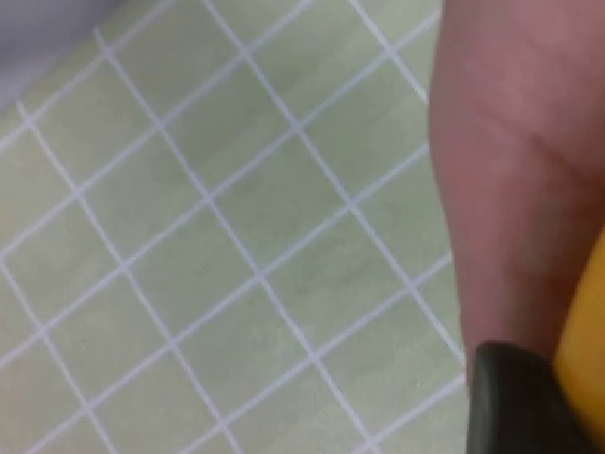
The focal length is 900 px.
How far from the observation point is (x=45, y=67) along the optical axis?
0.439 m

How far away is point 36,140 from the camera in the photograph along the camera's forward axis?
1.390 ft

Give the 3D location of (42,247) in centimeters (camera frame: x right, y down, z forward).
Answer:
(-11.9, 0.9, 41.8)

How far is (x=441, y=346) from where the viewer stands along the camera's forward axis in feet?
1.140

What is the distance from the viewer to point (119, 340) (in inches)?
15.72

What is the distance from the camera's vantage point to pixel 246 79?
0.389m

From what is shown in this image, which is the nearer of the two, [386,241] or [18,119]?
[386,241]

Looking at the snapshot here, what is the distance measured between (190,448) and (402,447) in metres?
0.093

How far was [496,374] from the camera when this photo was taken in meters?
0.102

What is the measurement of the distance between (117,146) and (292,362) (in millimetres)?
128

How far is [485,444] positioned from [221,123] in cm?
31.8

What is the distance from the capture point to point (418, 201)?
0.357 metres

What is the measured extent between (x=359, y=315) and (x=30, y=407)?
6.38 inches

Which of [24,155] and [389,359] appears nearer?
[389,359]

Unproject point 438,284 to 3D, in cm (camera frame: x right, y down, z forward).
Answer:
(5.3, 2.2, 35.0)

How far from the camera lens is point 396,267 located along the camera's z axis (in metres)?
0.357

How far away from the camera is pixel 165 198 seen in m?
0.397

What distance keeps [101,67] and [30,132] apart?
1.84 inches

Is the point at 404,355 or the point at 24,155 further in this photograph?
the point at 24,155

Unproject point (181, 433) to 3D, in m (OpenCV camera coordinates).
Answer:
(-0.051, 0.088, 0.384)

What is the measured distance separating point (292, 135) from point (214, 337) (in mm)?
92
